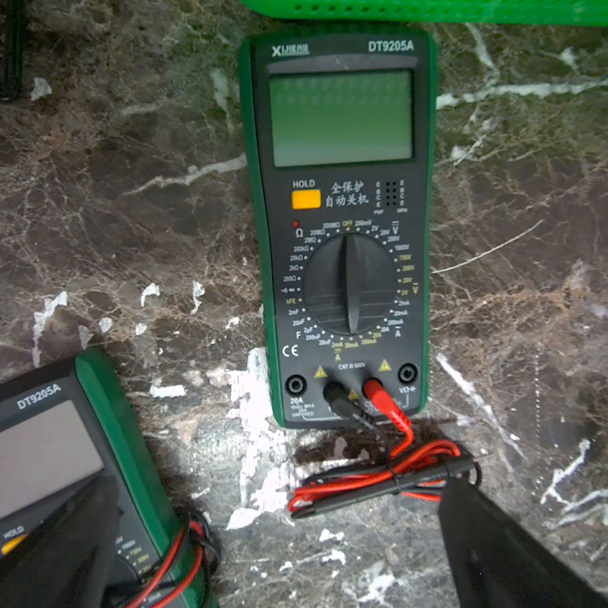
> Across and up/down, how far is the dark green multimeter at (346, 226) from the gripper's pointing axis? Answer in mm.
It's 31 mm to the right and 48 mm up.
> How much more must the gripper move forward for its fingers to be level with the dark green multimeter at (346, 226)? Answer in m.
That'd be 0.089 m.
